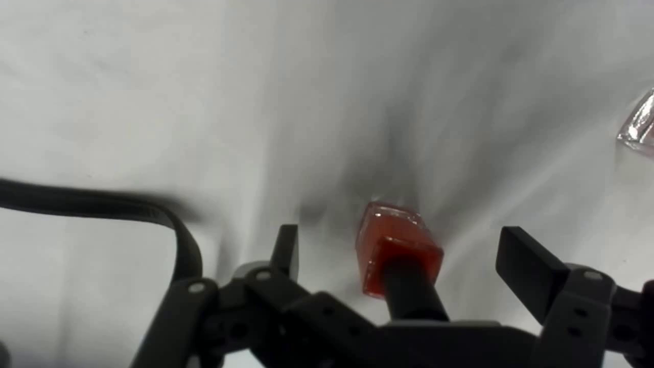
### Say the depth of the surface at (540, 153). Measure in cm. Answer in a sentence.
That's 17.4 cm.

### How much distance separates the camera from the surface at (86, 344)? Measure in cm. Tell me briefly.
Maybe 20.7 cm.

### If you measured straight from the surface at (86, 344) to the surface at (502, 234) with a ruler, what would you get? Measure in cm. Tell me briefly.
approx 22.2 cm

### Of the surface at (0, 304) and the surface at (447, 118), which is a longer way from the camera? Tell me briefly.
Farther: the surface at (0, 304)

